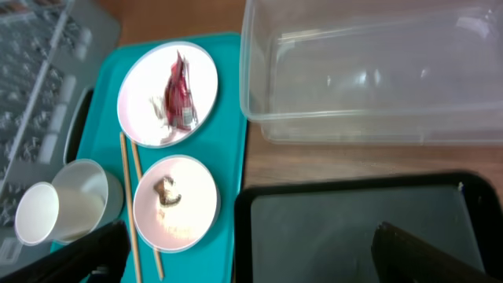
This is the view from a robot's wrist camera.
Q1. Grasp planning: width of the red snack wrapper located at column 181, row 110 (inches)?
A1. I'd say 1.6 inches.

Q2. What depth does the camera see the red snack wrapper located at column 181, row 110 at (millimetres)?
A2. Roughly 402 millimetres.

